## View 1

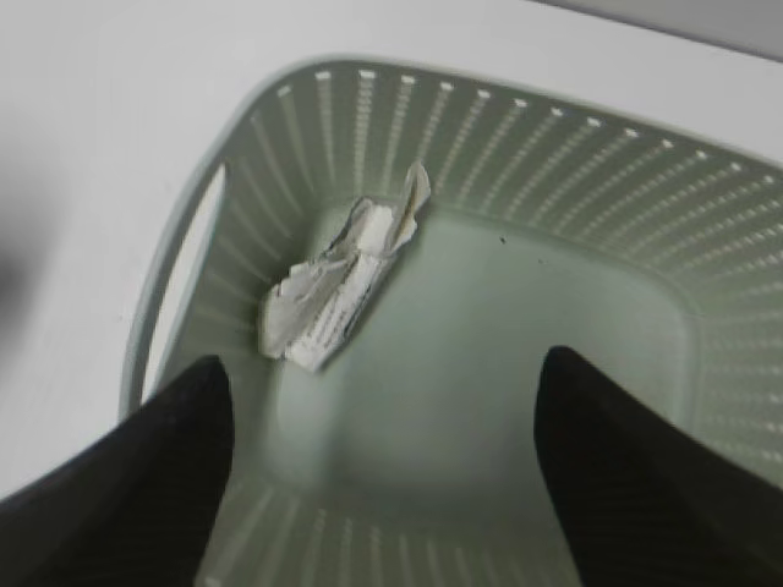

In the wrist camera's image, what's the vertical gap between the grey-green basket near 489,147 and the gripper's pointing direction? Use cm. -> Up: 3.1 cm.
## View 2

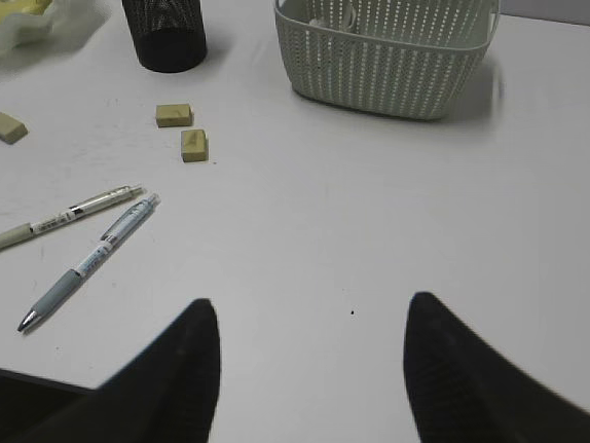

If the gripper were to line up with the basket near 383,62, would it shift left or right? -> Right.
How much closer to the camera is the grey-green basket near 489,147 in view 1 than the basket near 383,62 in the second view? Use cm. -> 26.6 cm.
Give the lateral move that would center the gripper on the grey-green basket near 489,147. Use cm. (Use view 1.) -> Right: 3.4 cm.
